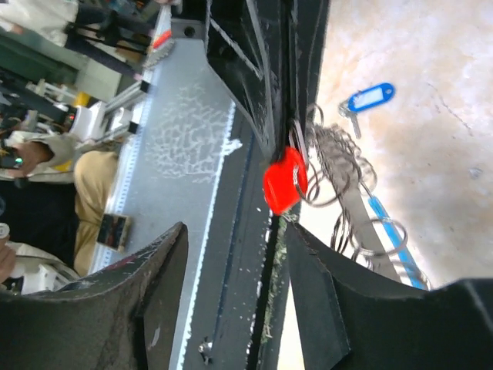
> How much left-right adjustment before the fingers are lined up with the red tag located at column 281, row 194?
Just about 19 millimeters right.
